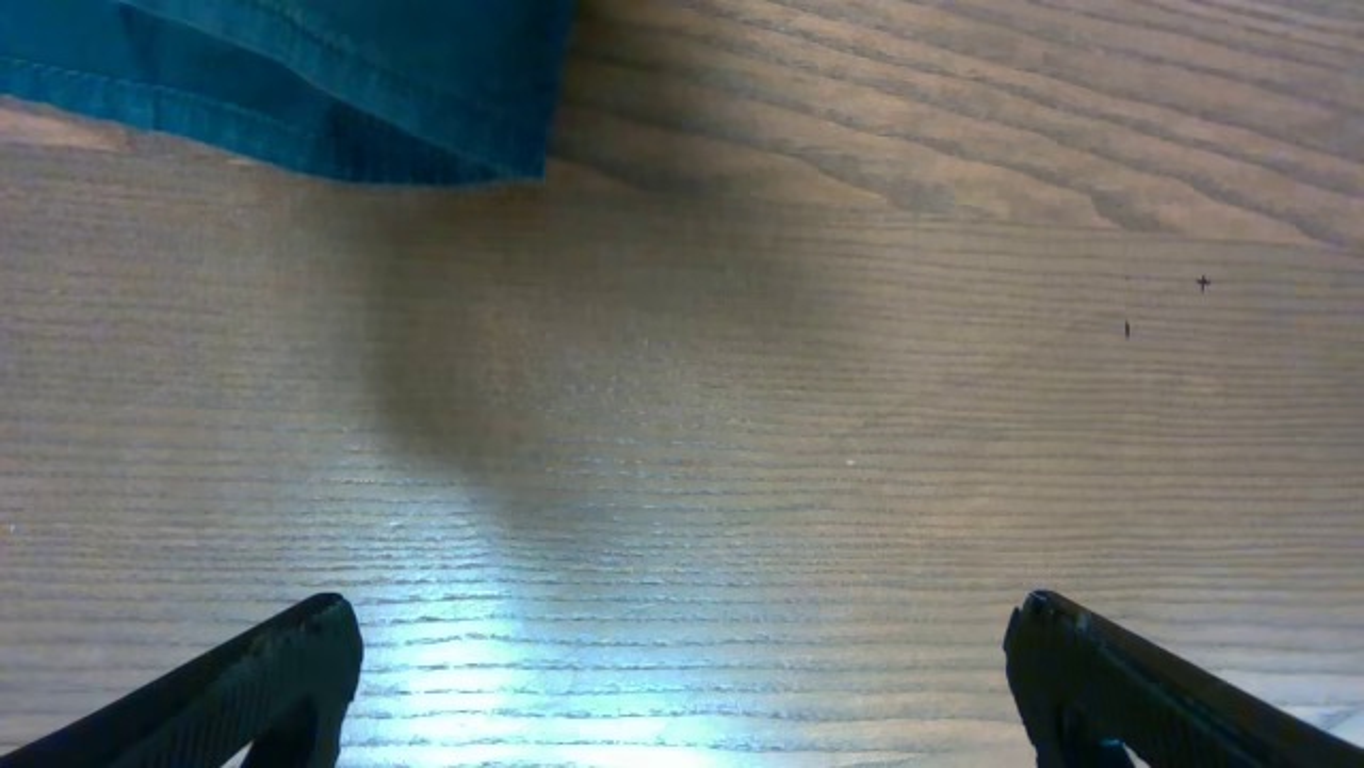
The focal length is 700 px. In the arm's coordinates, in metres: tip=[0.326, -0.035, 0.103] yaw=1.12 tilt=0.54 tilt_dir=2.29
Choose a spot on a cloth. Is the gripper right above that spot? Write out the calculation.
Cloth: pixel (395, 92)
Going straight down, the gripper lands at: (595, 512)
Gap right in the picture ≈ -0.055 m
Gap up in the picture ≈ 0.108 m
Picture right, in the arm's axes = (cos(yaw), sin(yaw)) = (cos(1.12), sin(1.12)) = (0.436, 0.900)
Picture up, in the arm's axes = (-sin(yaw), cos(yaw)) = (-0.900, 0.436)
Move = gap right · picture right + gap up · picture up = -0.055 · (0.436, 0.900) + 0.108 · (-0.900, 0.436) = (-0.121, -0.002) m
New position = tip + move = (0.326, -0.035) + (-0.121, -0.002) = (0.205, -0.037) m
Distance to move = √((-0.121)² + (-0.002)²) = 0.121 m
Lined up (within 0.02 m)? 0.121 ≥ 0.02, so no
